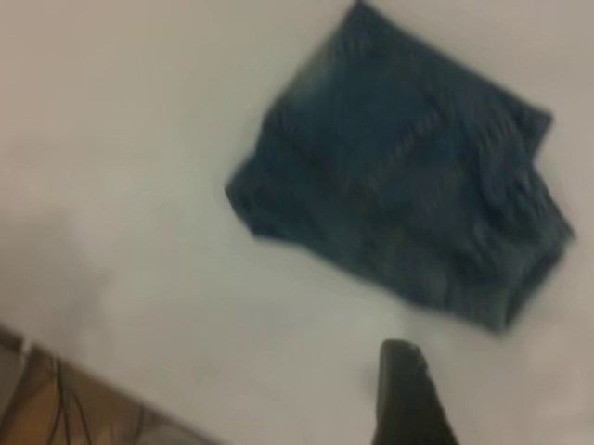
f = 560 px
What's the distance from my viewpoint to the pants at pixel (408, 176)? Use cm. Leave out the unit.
49.3
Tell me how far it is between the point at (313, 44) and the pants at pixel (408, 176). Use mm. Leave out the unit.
161
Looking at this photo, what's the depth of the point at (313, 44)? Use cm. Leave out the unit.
53.9
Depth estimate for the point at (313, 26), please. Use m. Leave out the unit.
0.542
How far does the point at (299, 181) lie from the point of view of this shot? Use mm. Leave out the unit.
518
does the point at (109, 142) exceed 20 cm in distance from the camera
Yep
